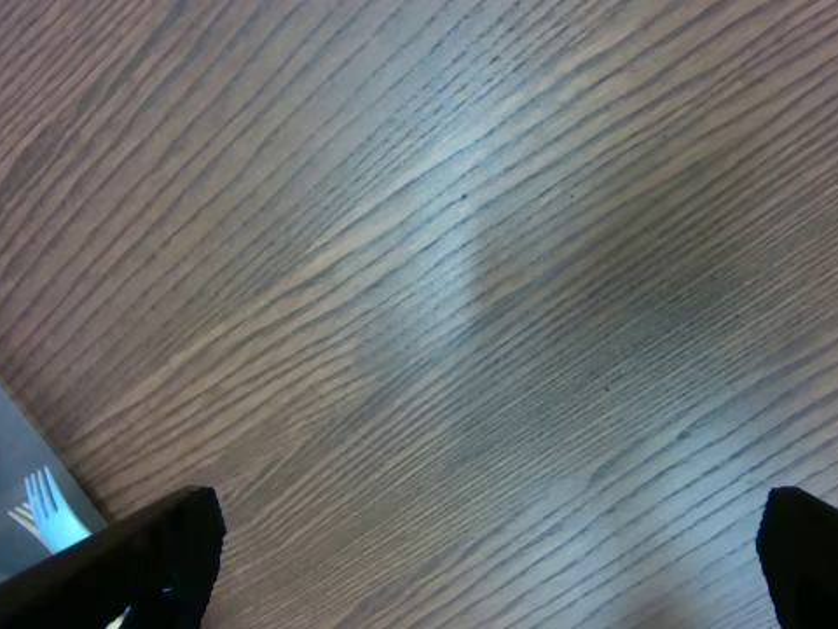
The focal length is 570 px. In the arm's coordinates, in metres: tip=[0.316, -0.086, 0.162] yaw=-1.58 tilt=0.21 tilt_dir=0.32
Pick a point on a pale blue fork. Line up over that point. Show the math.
Pale blue fork: at (61, 530)
Spot straight below the gripper: (510, 305)
Offset right in the picture ≈ -0.239 m
Offset up in the picture ≈ -0.127 m
Picture right, in the arm's axes = (cos(yaw), sin(yaw)) = (cos(-1.58), sin(-1.58)) = (-0.009, -1.000)
Picture up, in the arm's axes = (-sin(yaw), cos(yaw)) = (1.000, -0.009)
Move = offset right * picture right + offset up * picture up = -0.239 * (-0.009, -1.000) + (-0.127) * (1.000, -0.009) = (-0.125, 0.240) m
New position = tip + move = (0.316, -0.086) + (-0.125, 0.240) = (0.191, 0.154) m
Distance to move = sqrt((-0.125)^2 + 0.240^2) = 0.271 m
Already lined up (within 0.02 m)? 0.271 >= 0.02, so no
